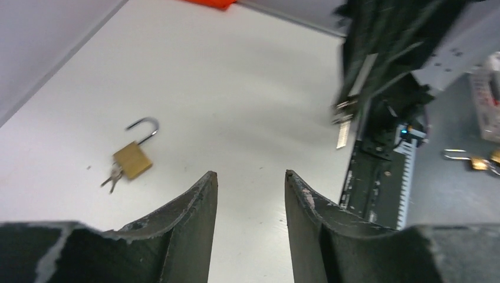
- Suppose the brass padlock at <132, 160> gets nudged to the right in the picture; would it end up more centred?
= yes
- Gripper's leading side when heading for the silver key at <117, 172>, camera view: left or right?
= left
